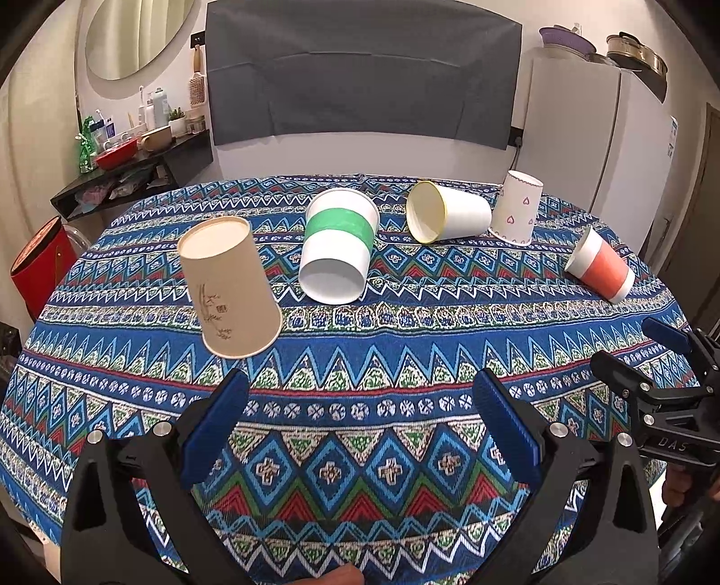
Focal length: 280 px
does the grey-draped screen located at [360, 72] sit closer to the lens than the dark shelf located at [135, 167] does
No.
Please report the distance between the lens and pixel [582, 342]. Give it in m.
It's 0.209 m away.
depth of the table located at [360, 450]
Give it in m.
Maybe 0.147 m.
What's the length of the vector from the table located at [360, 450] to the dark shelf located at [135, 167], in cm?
It comes to 95.6 cm.
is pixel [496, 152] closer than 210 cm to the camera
Yes.
